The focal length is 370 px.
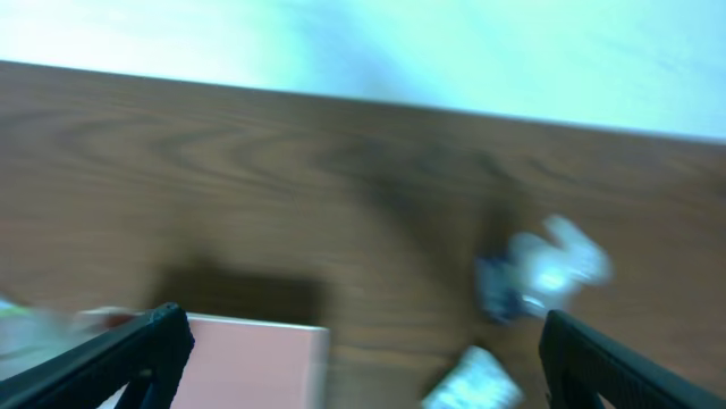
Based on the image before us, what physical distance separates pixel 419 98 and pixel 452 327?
11.94 inches

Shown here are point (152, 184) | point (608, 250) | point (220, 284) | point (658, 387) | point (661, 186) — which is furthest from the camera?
point (661, 186)

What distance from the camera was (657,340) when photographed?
1.493 ft

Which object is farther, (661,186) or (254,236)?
(661,186)

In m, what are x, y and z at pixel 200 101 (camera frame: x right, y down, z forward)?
(-0.211, -0.134, 0.486)

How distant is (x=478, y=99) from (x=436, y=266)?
0.786ft

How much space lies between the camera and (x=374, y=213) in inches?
18.31

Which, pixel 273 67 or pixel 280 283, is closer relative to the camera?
pixel 280 283

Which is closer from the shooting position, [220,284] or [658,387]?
[658,387]

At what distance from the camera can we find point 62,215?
0.41 meters

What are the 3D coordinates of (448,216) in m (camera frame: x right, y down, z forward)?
(0.115, 0.018, 0.478)

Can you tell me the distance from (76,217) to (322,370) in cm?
32.4

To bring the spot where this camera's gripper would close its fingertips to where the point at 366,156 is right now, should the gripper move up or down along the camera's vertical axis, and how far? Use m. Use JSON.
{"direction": "up", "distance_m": 0.097}

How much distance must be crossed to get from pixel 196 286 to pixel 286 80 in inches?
10.93

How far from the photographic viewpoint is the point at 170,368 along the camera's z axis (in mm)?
88

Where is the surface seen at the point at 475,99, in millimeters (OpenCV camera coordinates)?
(161, -143, 510)

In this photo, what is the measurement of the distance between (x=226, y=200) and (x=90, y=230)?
14.9cm

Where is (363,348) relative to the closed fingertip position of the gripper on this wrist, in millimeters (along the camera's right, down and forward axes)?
(4, 125, 310)

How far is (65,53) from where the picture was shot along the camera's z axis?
1.470 feet

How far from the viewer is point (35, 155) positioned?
1.410 ft

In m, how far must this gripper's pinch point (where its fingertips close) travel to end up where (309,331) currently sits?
0.25

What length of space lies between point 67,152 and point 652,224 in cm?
77.6

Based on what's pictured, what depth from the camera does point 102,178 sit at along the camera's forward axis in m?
0.43

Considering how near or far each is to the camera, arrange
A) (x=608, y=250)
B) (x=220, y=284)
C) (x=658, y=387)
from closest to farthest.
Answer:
(x=658, y=387), (x=220, y=284), (x=608, y=250)

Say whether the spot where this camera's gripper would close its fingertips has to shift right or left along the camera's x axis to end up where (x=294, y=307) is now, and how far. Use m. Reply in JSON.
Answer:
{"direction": "left", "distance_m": 0.073}

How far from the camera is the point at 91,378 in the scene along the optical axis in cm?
6.4

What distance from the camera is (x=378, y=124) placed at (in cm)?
51.3
